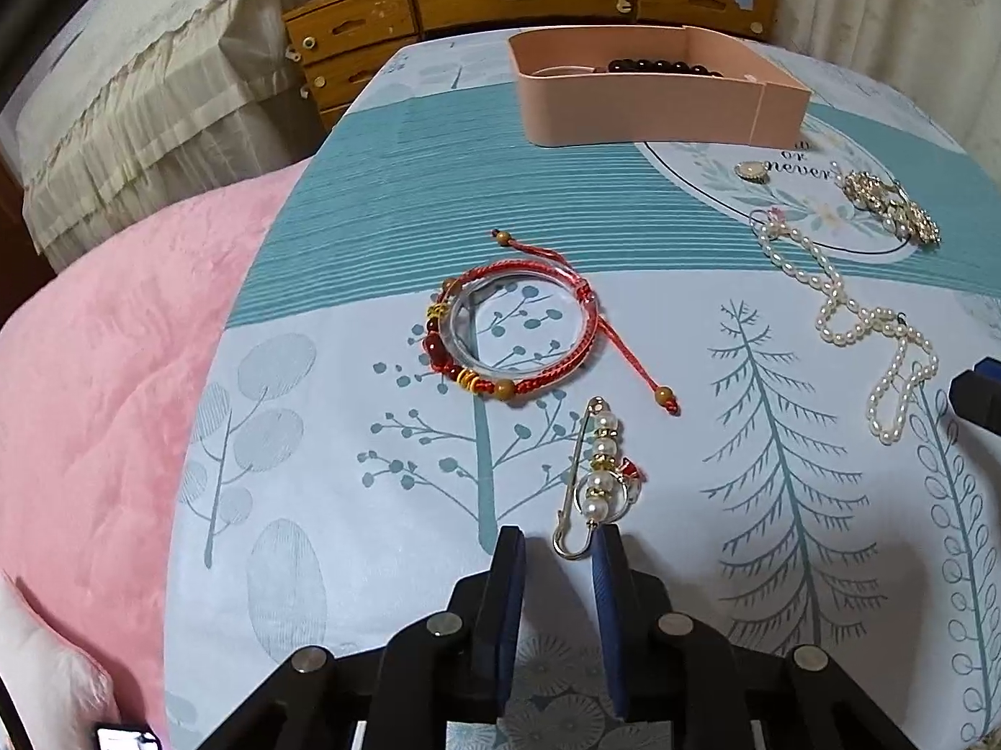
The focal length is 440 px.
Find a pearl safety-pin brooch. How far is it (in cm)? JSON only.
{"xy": [608, 476], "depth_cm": 13.8}
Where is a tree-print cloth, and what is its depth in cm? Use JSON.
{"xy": [347, 482], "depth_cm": 14.1}
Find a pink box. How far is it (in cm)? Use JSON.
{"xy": [572, 102], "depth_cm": 19.0}
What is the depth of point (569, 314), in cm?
16.4
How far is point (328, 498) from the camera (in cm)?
13.9
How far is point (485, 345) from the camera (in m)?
0.160
